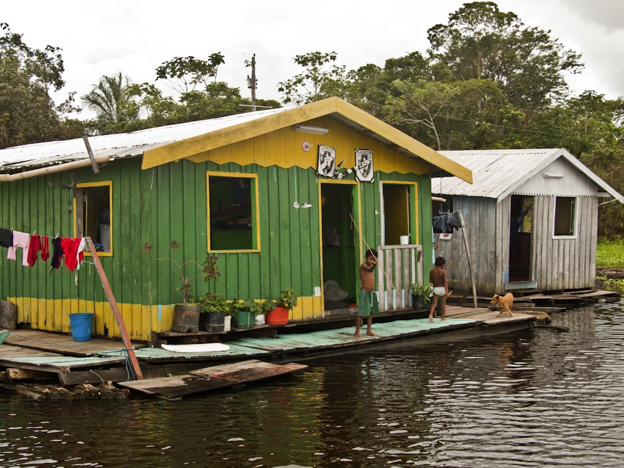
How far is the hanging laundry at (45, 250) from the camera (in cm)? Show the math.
Edges: (45, 235), (45, 262)
True span: about 40.8 cm
Apparent span = 262 - 235 = 27 px
Focal length: about 740 px
Depth = focal length * true span / apparent span = 740 * 40.8 / 27 = 1118.2 cm
